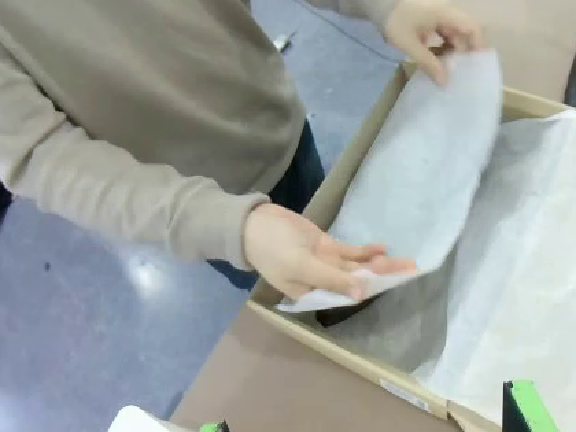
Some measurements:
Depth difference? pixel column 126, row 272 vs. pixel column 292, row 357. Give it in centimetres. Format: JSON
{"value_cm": 141}
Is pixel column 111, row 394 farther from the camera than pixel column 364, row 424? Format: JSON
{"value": true}
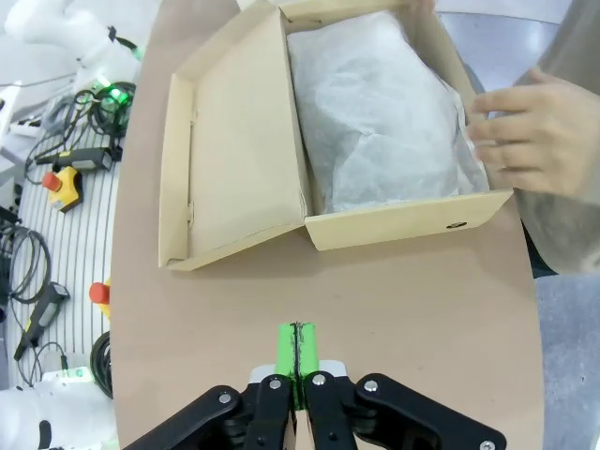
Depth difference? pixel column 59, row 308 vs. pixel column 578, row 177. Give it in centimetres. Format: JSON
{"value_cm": 43}
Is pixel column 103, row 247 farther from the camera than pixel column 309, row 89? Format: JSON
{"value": true}
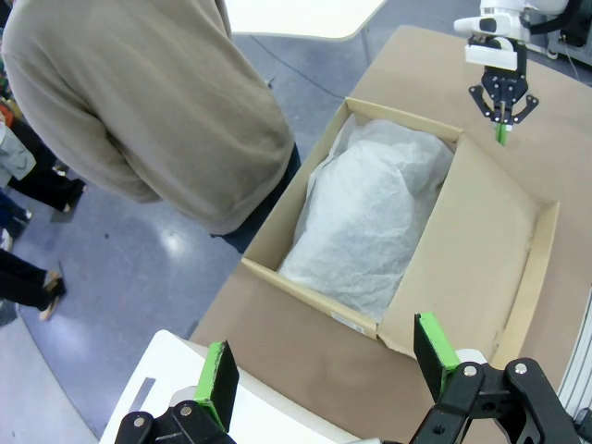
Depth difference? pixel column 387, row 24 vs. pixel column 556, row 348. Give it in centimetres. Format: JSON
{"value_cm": 163}
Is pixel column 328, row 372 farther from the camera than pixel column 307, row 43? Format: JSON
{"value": false}
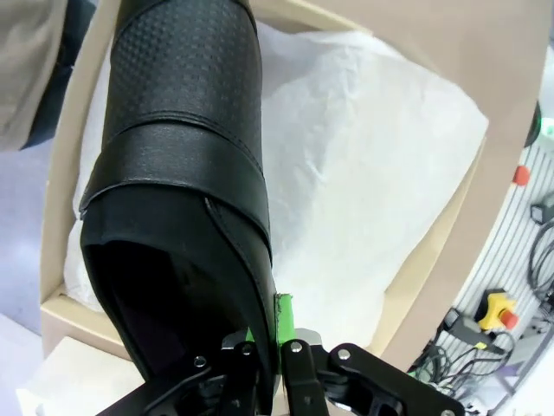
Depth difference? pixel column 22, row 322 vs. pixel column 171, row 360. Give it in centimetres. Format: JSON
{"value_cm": 133}
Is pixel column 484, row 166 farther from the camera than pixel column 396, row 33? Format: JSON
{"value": true}
